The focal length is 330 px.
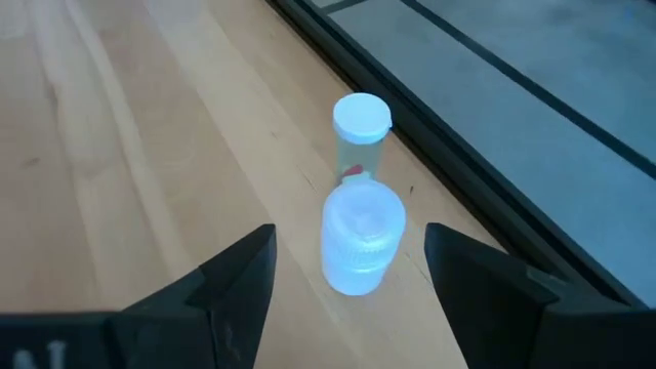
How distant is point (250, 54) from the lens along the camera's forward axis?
270 millimetres

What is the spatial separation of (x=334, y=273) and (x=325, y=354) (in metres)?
0.038

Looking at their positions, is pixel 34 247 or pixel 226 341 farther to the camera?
pixel 34 247

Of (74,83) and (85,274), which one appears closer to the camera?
(85,274)

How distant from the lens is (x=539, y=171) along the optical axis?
4.023ft

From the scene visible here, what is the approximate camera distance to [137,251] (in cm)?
18.1

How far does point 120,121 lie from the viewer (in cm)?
23.4

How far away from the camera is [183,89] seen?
250 millimetres

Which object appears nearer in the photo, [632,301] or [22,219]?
[632,301]

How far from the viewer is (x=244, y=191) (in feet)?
0.659

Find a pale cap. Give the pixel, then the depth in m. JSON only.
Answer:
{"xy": [361, 138], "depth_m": 0.149}

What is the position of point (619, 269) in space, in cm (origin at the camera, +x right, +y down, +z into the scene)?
(91.3, 26.7, 102.8)

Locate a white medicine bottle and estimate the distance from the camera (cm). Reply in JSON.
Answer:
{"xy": [363, 249], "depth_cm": 12.2}

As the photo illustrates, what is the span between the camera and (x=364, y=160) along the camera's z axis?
0.545ft

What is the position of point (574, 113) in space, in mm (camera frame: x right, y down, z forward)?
(1038, -295, 1383)

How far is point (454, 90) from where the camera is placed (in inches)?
57.49

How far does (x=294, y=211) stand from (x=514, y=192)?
122 mm

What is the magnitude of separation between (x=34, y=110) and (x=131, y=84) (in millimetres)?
69

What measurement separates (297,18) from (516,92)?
4.848 feet
